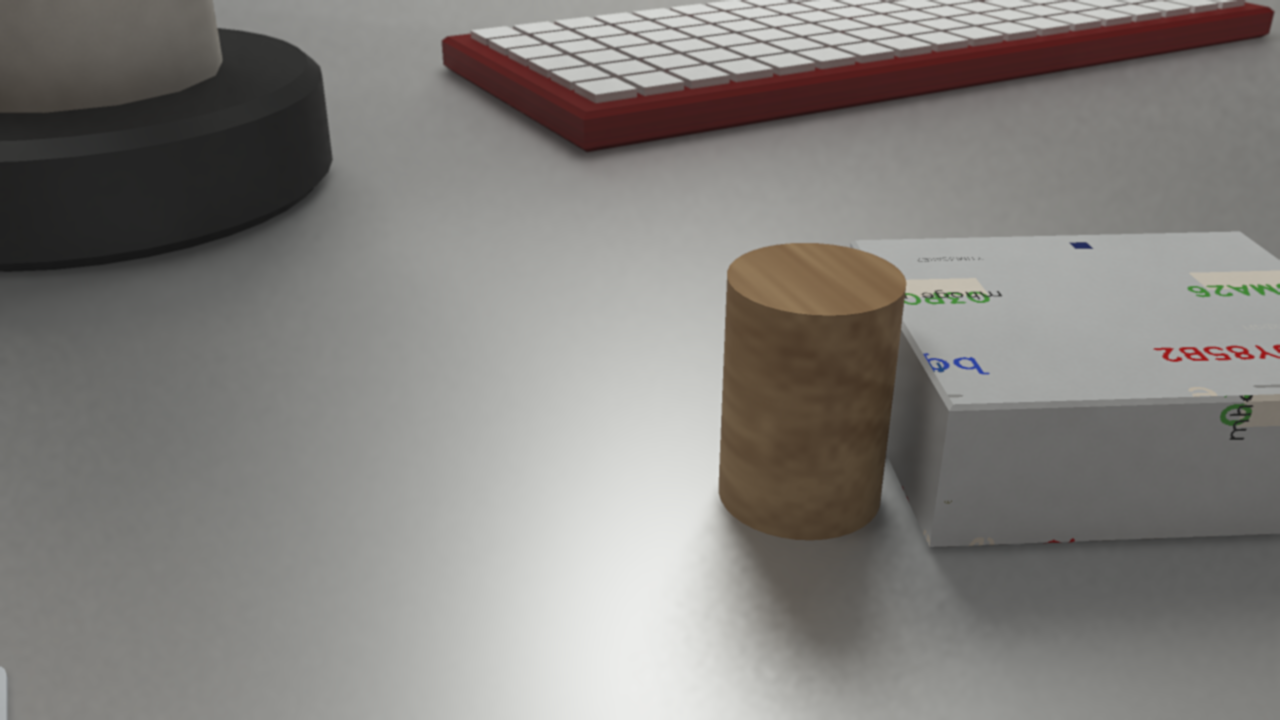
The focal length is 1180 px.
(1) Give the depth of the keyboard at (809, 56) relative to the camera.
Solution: 44.7 cm
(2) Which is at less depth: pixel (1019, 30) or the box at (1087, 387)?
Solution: the box at (1087, 387)
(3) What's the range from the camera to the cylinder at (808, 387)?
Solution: 19.3 cm
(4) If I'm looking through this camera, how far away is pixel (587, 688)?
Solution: 17.5 cm
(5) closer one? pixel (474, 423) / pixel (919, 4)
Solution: pixel (474, 423)
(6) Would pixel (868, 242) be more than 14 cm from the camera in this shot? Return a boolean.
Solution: true
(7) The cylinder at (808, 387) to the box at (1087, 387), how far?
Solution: 4.7 cm
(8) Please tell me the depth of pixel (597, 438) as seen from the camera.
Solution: 23.7 cm
